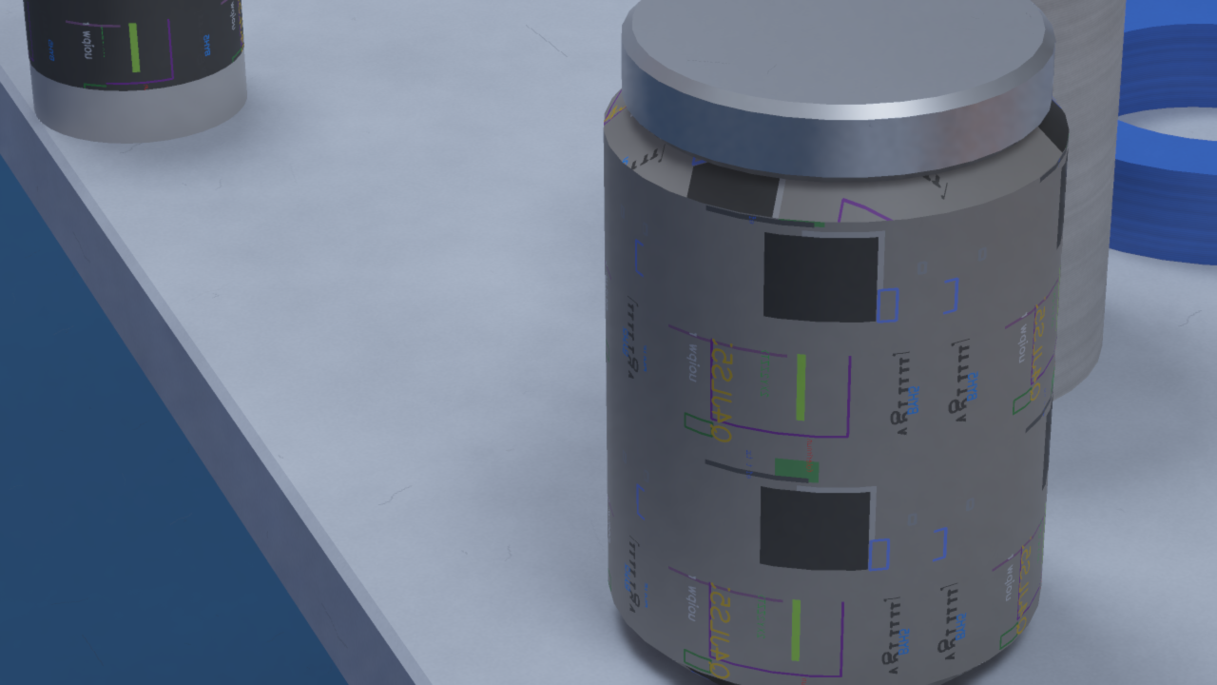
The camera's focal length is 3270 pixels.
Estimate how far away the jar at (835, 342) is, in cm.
61.2
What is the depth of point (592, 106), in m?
0.880
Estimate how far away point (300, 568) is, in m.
0.703
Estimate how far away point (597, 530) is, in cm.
68.5
